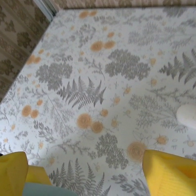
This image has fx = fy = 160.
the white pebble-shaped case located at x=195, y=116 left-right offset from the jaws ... 20 centimeters right
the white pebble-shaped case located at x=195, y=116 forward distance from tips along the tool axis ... 17 centimeters
